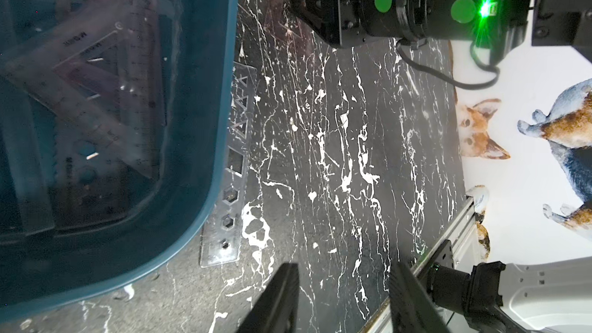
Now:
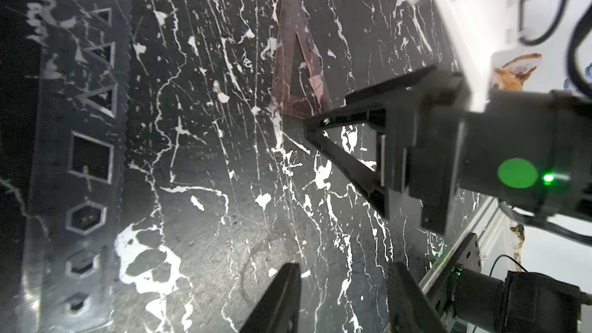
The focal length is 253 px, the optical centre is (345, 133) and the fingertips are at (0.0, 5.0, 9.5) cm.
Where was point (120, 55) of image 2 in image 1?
[250, 102]
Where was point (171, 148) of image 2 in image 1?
[268, 158]
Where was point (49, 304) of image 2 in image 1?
[213, 243]
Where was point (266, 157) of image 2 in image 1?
[314, 167]
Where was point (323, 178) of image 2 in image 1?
[346, 184]
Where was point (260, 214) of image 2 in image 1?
[310, 205]
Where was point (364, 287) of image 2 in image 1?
[369, 268]
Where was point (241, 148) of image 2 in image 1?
[302, 160]
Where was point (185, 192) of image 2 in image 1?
[274, 185]
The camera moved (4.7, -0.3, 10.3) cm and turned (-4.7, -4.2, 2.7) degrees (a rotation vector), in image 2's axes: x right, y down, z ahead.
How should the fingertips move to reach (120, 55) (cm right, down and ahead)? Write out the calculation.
In image 1: (250, 102)
Lens distortion: small
Without the rotation = (250, 102) rotated by (4.7, 4.2, -2.7) degrees = (268, 86)
Shift in x = 268 − 120 = 148 px
Pixels from centre = 268 − 345 = -77 px
Depth = (focal length × move right − pixels from centre × move ahead) ÷ shift = (253 × 4.7 − (-77) × 10.3) ÷ 148 = (1189.1 − (-793.1)) ÷ 148 = 1982.2 ÷ 148 = 13.4 cm
Right of the camera ≈ -11.9 cm
Down from the camera ≈ -3.8 cm
From the fingertips = (right, down, depth) − fingertips = (-11.9, -3.8, 13.4) − (0.0, 5.0, 9.5) = (-11.9, -8.8, 3.9) cm
Between the fingers? no
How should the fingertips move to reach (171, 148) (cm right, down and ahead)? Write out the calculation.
In image 1: (268, 158)
Lens distortion: small
Without the rotation = (268, 158) rotated by (4.7, 4.2, -2.7) degrees = (289, 140)
Shift in x = 289 − 171 = 118 px
Pixels from centre = 289 − 345 = -56 px
Depth = (focal length × move right − pixels from centre × move ahead) ÷ shift = (253 × 4.7 − (-56) × 10.3) ÷ 118 = (1189.1 − (-576.8)) ÷ 118 = 1765.9 ÷ 118 = 15.0 cm
Right of the camera = (x − centre x) × depth ÷ focal length = (171 − 345) × 15.0 ÷ 253 = -10.3 cm
Down from the camera = (y − centre y) × depth ÷ focal length = (148 − 133) × 15.0 ÷ 253 = 0.9 cm
From the fingertips = (right, down, depth) − fingertips = (-10.3, 0.9, 15.0) − (0.0, 5.0, 9.5) = (-10.3, -4.1, 5.5) cm
Between the fingers? no
